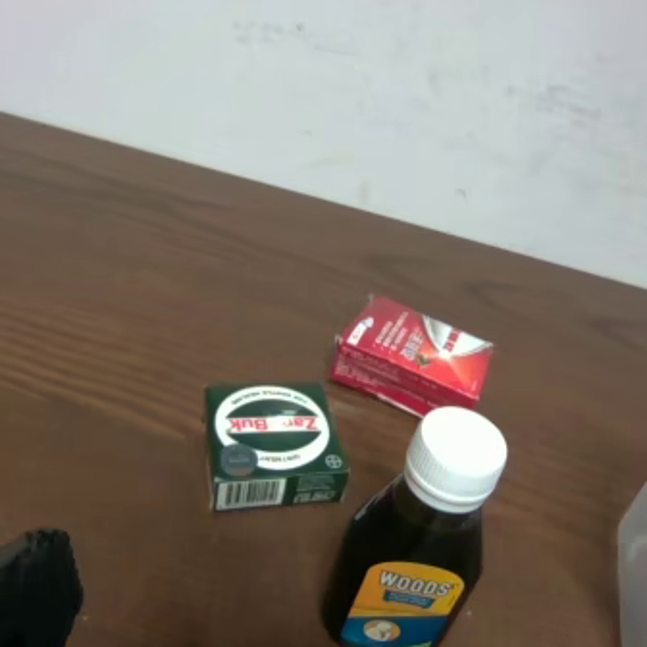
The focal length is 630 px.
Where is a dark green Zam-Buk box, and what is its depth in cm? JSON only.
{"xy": [280, 466], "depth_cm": 28.6}
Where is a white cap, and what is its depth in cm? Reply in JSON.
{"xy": [459, 449], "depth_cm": 19.5}
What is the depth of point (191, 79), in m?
0.554
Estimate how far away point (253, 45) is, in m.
0.528
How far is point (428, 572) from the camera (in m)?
0.214
